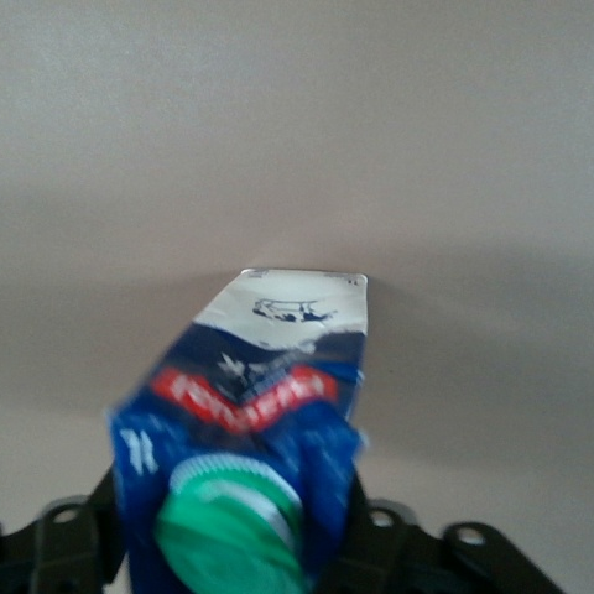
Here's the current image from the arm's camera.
| gripper tip distance to the milk at (258,410) (millimetres) | 45 |
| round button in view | 0 |
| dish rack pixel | no dish rack in this image |
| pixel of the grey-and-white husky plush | can't see any grey-and-white husky plush |
